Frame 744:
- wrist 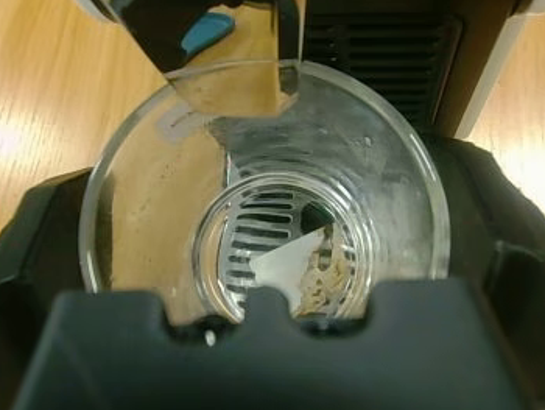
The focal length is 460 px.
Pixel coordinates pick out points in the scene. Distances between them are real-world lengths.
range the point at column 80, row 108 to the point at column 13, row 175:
50 millimeters
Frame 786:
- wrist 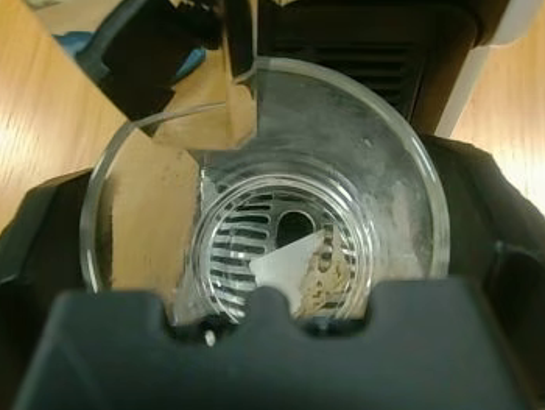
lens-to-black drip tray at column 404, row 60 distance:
97 millimeters
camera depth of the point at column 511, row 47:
211 millimeters
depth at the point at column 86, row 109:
240 millimeters
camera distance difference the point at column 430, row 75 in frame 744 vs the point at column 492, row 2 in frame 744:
25 millimeters
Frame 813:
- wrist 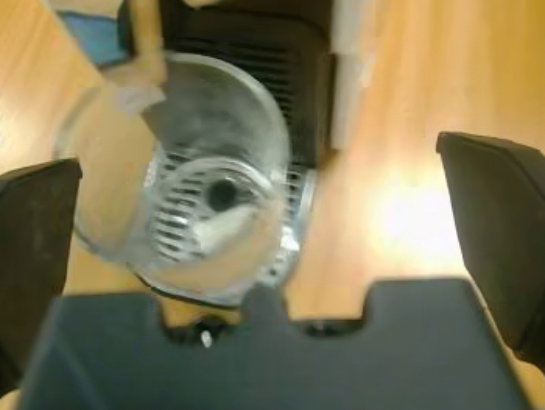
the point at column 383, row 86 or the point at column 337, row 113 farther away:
The point at column 383, row 86
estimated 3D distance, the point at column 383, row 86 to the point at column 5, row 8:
260 millimeters
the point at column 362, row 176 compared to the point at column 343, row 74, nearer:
The point at column 343, row 74
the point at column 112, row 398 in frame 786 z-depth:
48 millimeters
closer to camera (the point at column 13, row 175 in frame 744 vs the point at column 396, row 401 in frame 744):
The point at column 396, row 401 in frame 744
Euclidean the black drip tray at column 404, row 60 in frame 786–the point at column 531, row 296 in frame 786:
52 millimeters
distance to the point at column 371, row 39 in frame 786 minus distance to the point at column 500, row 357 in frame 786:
42 millimeters
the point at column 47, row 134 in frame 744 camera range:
245 millimeters
